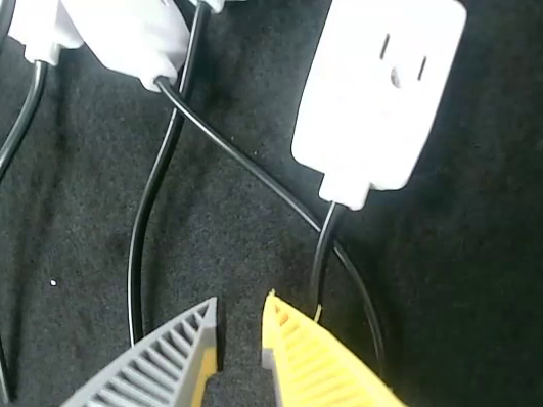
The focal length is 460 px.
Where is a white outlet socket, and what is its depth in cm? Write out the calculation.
Location: (379, 92)
Endpoints: (309, 74), (434, 114)
Apparent size = √((434 − 309)² + (114 − 74)²) = 131 px
True size ≈ 3.4 cm
Distance from the camera = focal length × true size ÷ apparent size = 460 × 3.4 ÷ 131 = 11.9 cm
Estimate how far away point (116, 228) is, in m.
0.17
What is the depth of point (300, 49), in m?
0.14
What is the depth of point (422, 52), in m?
0.12
